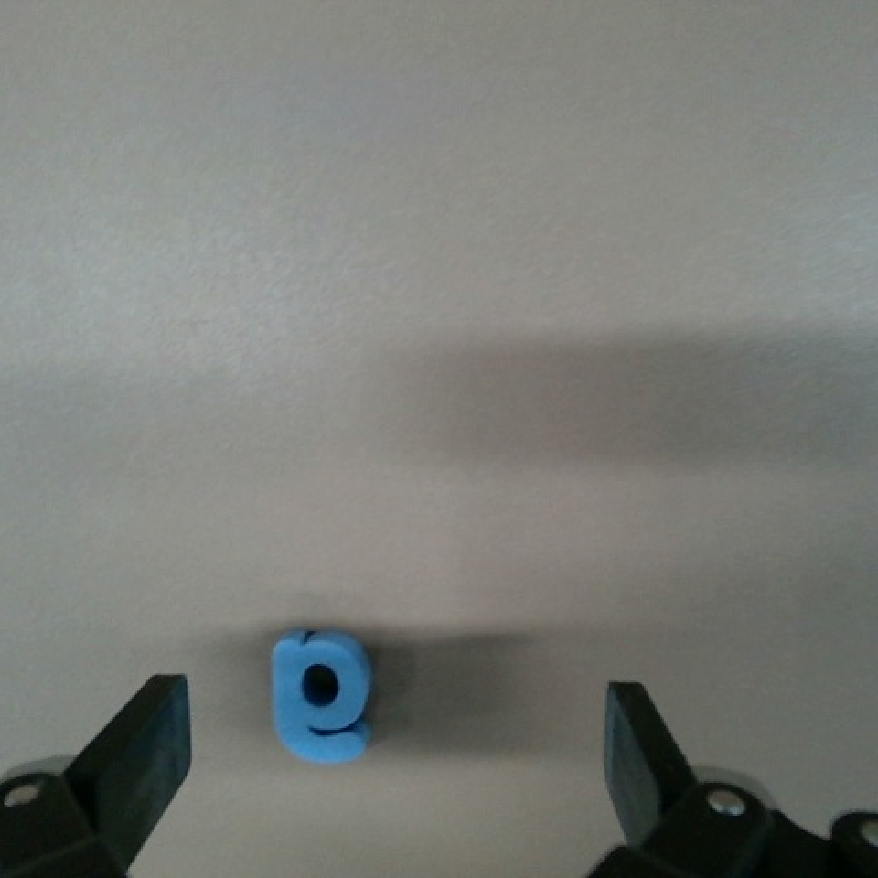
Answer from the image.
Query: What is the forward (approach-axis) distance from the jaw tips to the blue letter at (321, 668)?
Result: 1.7 centimeters.
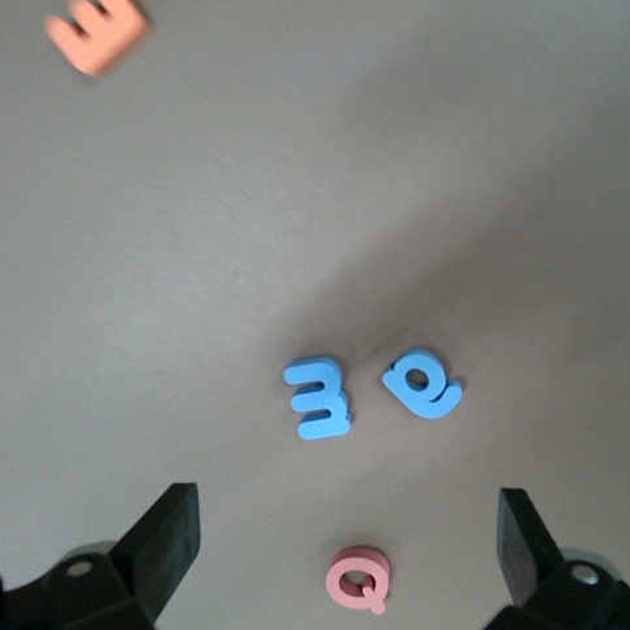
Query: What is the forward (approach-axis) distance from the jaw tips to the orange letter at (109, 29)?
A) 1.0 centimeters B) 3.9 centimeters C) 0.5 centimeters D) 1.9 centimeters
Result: B) 3.9 centimeters
